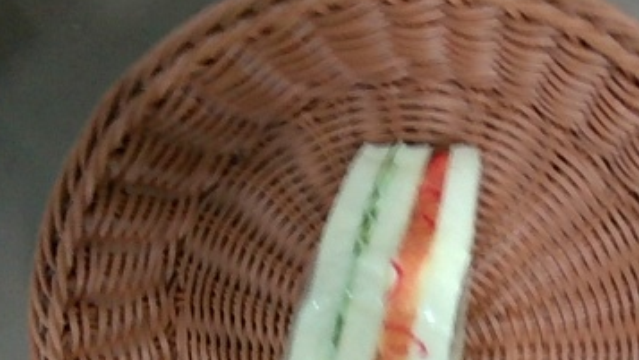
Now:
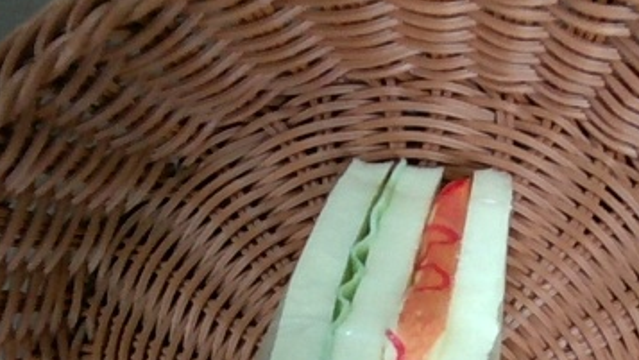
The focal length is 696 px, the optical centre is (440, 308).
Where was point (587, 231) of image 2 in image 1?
[544, 188]
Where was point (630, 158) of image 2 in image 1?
[574, 131]
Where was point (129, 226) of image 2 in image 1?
[207, 203]
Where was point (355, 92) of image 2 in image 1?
[366, 94]
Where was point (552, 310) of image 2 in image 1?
[519, 248]
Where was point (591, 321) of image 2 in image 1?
[549, 255]
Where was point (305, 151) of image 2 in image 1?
[331, 139]
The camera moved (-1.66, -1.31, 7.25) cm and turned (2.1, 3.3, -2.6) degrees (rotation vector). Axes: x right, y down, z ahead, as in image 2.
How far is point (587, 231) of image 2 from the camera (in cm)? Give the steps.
Match in image 1: (544, 188)
Lens distortion: small
Without the rotation = (544, 188) rotated by (-2.1, -3.3, 2.6) degrees = (508, 219)
Parallax in x = 508 - 587 = -79 px
Pixels from centre = 508 - 440 = 68 px
Depth = (focal length × move right - pixels from centre × move ahead) / parallax = (696 × (-1.66) - 68 × 7.25) / (-79) = (-1155.36 - 493) / (-79) = -1648.36 / (-79) = 20.9 cm
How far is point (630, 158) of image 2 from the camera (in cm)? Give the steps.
Match in image 1: (574, 131)
Lens distortion: small
Without the rotation = (574, 131) rotated by (-2.1, -3.3, 2.6) degrees = (539, 165)
Parallax in x = 539 - 630 = -91 px
Pixels from centre = 539 - 440 = 99 px
Depth = (focal length × move right - pixels from centre × move ahead) / parallax = (696 × (-1.66) - 99 × 7.25) / (-91) = (-1155.36 - 717.75) / (-91) = -1873.11 / (-91) = 20.6 cm
